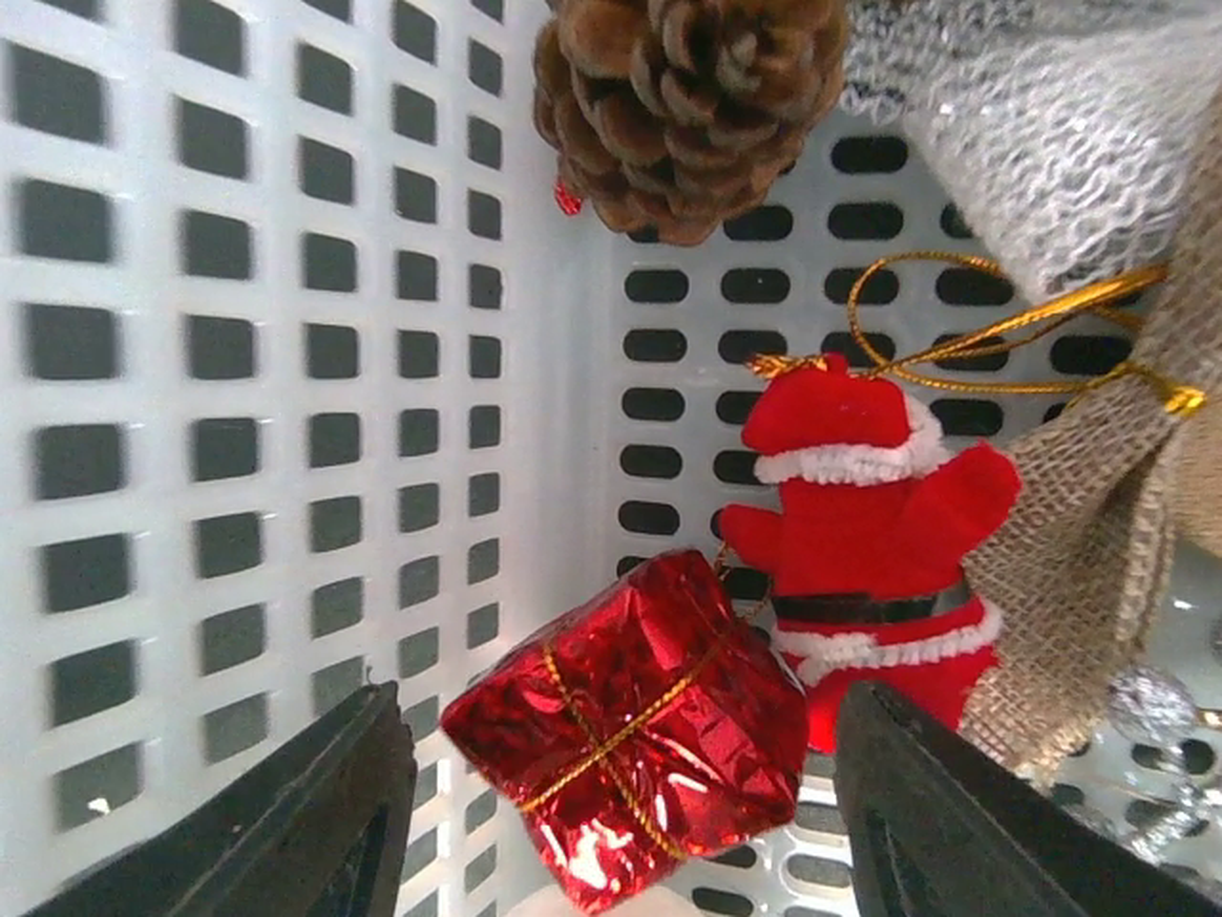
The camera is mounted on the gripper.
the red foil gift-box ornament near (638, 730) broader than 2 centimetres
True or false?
true
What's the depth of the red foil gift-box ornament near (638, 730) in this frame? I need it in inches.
3.6
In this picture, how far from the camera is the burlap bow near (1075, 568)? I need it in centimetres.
9.4
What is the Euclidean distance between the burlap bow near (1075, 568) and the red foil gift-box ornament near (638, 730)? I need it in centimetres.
5.9
